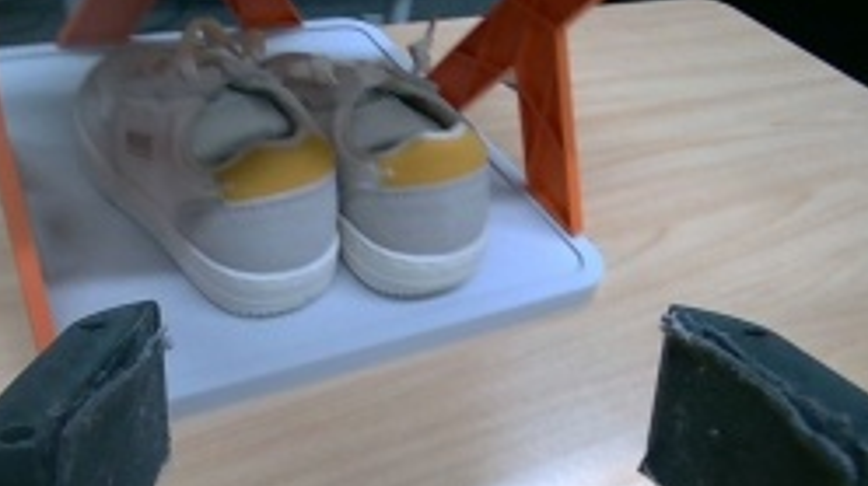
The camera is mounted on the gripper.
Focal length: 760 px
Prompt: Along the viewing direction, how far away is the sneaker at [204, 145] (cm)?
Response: 29 cm

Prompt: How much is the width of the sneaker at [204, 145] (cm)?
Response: 8 cm

